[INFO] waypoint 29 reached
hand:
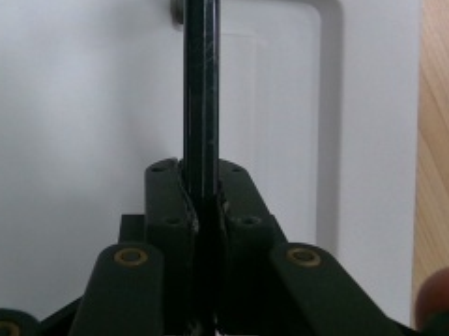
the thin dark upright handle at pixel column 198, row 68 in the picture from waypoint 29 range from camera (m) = 0.09
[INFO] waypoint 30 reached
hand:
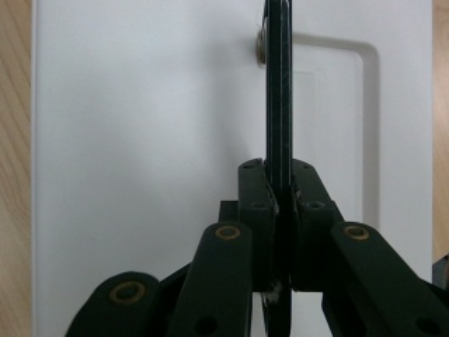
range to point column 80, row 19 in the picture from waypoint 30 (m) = 0.22
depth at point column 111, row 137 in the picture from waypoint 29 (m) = 0.15
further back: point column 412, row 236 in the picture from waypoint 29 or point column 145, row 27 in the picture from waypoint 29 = point column 412, row 236 in the picture from waypoint 29
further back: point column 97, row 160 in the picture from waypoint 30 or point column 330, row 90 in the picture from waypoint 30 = point column 330, row 90 in the picture from waypoint 30
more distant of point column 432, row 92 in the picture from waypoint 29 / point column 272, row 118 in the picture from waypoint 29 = point column 432, row 92 in the picture from waypoint 29
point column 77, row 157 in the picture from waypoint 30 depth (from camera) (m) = 0.22
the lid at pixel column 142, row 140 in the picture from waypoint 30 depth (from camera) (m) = 0.23
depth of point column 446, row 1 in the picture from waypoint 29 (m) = 0.20
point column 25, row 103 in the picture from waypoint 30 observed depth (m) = 0.22
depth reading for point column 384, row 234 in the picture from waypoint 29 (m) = 0.19
